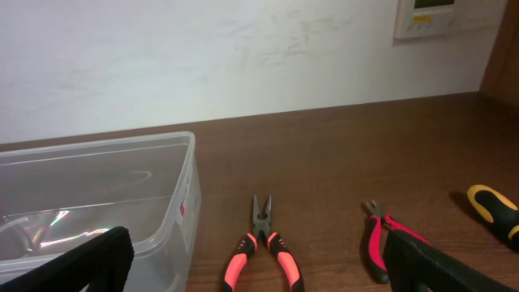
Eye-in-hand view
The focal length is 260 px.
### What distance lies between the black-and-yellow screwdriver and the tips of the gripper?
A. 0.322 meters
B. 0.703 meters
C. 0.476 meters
A. 0.322 meters

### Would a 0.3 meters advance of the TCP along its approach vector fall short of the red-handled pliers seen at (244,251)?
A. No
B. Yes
A. No

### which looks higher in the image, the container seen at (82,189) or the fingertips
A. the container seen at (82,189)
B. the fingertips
A. the container seen at (82,189)

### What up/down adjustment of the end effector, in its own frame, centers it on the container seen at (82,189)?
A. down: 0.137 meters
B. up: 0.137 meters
A. down: 0.137 meters

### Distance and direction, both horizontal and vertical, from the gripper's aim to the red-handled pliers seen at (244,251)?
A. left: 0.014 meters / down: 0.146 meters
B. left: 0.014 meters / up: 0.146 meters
A. left: 0.014 meters / down: 0.146 meters

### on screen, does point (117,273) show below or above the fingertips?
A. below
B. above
A. below

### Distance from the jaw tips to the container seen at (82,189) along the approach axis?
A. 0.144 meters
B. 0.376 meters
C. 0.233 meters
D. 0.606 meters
C. 0.233 meters

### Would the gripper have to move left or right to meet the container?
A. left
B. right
A. left

